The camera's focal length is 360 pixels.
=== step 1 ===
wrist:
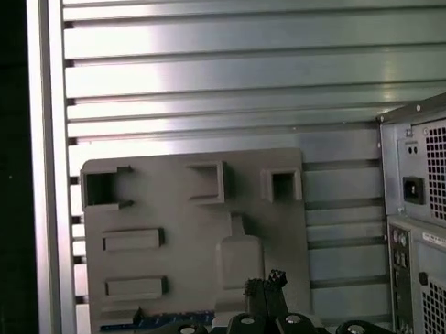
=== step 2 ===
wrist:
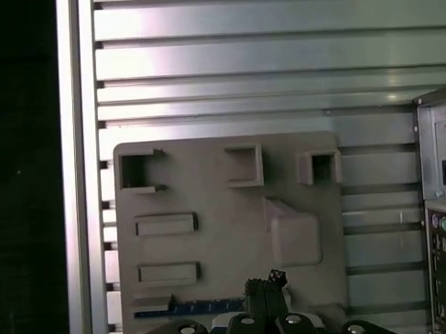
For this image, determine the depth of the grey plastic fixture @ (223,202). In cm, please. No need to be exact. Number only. 35
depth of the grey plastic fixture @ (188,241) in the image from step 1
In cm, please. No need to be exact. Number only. 36
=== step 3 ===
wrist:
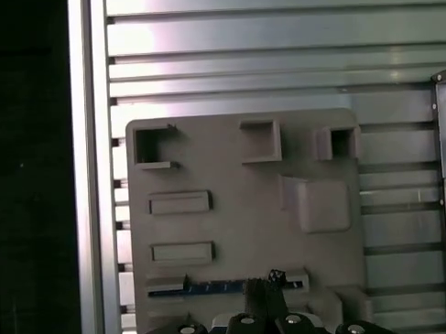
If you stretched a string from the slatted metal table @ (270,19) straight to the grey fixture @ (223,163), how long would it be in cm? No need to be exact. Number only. 15
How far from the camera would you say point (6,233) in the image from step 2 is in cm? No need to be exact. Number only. 119
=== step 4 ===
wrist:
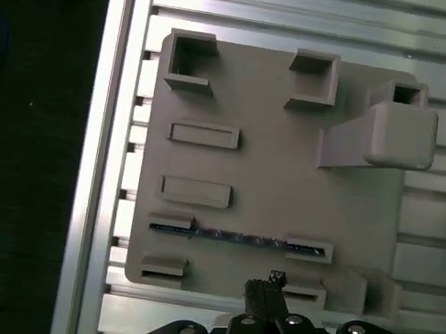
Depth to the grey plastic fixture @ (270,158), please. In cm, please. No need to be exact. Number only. 30
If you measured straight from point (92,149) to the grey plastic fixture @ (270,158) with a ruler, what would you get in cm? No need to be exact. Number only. 15
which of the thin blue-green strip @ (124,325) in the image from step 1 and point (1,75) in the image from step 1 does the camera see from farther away point (1,75) in the image from step 1
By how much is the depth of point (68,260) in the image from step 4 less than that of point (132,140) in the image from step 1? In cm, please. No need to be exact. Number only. 6
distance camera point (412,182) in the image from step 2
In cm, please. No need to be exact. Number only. 35
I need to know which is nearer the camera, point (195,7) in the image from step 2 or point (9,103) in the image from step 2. point (195,7) in the image from step 2
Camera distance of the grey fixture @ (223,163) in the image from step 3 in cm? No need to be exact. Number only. 34
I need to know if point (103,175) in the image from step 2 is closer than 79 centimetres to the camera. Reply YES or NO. YES
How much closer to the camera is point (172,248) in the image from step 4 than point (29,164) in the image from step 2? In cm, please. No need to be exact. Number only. 88
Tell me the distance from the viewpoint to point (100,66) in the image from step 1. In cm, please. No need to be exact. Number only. 37
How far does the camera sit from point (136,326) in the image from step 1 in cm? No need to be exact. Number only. 34
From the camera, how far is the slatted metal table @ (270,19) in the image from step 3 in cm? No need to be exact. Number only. 35
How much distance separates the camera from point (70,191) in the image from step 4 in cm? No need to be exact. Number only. 112
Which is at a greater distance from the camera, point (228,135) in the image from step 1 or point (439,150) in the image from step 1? point (228,135) in the image from step 1
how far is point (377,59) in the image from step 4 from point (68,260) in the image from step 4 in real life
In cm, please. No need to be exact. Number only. 31
